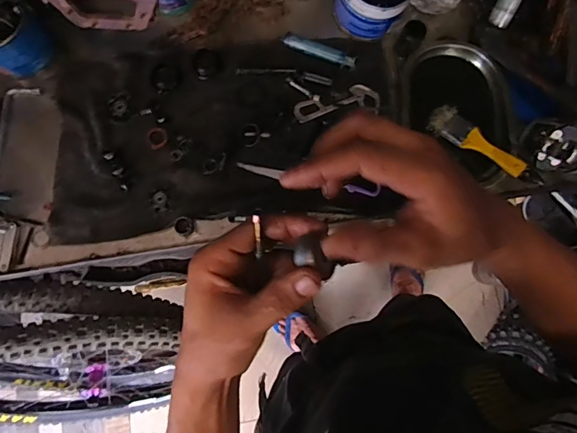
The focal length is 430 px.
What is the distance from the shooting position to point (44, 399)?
1.24 metres

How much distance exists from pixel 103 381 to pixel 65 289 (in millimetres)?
376

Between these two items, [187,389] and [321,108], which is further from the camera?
[321,108]

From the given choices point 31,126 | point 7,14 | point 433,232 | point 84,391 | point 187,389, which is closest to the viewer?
point 433,232

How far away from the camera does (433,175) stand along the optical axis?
242 mm

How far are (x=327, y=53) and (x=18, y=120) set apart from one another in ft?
1.50

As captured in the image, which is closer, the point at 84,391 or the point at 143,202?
the point at 143,202

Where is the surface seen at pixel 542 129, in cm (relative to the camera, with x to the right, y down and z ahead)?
(35.1, -12.2, 58.4)

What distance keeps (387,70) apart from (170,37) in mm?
335

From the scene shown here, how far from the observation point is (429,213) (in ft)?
0.84

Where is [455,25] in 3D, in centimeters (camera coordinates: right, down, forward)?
(26.7, -30.9, 66.0)

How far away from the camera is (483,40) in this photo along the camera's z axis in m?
0.61

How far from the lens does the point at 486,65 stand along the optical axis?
0.62 metres

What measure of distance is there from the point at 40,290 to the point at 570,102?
2.961 ft

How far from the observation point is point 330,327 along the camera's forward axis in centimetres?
139.6

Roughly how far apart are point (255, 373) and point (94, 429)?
49.5cm

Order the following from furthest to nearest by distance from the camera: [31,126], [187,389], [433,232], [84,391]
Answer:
[84,391]
[31,126]
[187,389]
[433,232]

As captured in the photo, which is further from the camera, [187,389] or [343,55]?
[343,55]

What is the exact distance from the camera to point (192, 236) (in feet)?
1.92

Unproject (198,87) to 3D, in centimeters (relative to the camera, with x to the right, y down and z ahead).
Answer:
(-13.1, -18.9, 60.6)

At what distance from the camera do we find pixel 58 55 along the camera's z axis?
0.62 meters

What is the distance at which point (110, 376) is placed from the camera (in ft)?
3.56

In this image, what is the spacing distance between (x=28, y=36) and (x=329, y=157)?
55.1 cm
